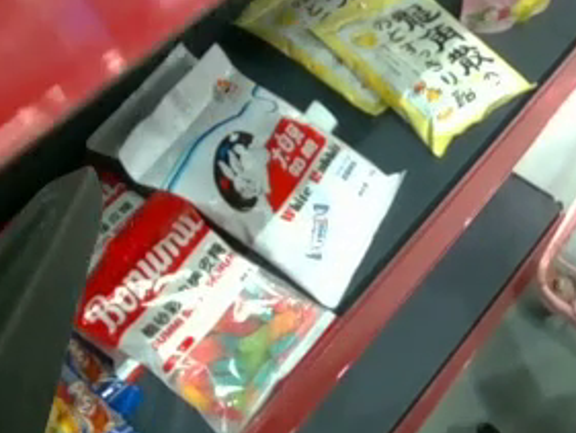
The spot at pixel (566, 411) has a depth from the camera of 95.7cm.
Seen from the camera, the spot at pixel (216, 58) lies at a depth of 59.7cm.
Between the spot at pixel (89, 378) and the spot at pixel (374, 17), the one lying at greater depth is the spot at pixel (374, 17).
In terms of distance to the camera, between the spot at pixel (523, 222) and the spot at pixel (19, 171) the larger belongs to the spot at pixel (523, 222).
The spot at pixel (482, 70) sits 63.2cm from the camera.
